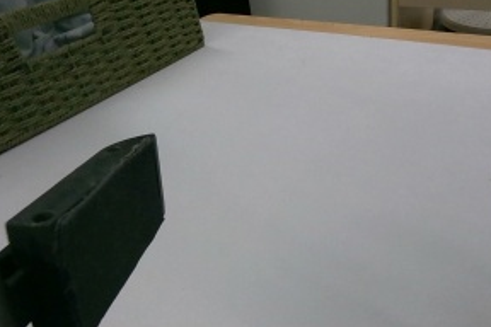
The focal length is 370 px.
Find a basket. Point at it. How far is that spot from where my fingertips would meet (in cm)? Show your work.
Where the fingertips would meet: pixel (328, 145), depth ~ 11.2 cm
Basket: pixel (9, 94), depth ~ 36.0 cm
Ahead = object depth - fingertip depth = 36.0 - 11.2 = 24.8 cm
Right of the fingertips ~ -29.3 cm
Down from the fingertips ~ -3.5 cm
Straight-line distance = sqrt(ahead**2 + right**2 + down**2) = sqrt(24.8**2 + (-29.3)**2 + (-3.5)**2) = 38.5 cm
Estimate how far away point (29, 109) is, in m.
0.377
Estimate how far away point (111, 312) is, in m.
0.206
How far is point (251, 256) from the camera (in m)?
0.227
